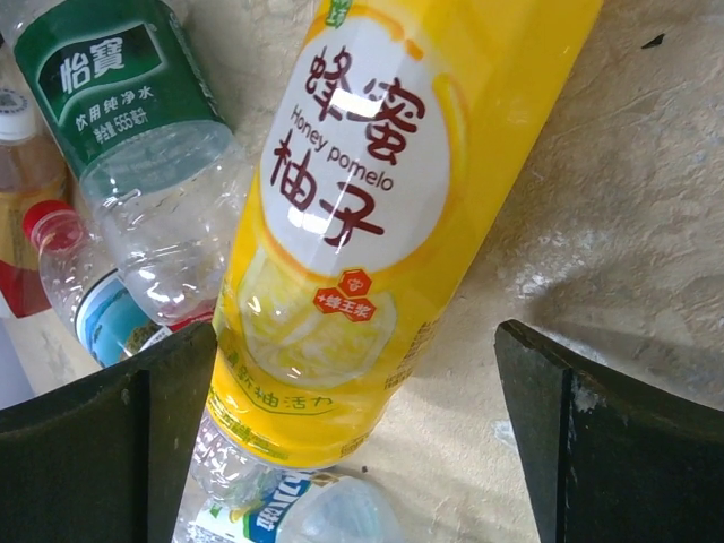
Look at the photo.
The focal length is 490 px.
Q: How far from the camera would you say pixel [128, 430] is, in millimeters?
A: about 93 mm
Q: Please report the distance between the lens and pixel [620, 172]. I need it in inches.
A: about 4.8 in
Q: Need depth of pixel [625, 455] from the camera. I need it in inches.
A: about 3.0 in
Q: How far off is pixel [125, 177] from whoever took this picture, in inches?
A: about 6.8 in
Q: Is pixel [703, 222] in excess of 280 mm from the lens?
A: nope
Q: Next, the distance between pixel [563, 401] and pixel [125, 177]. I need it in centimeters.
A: about 15.8 cm
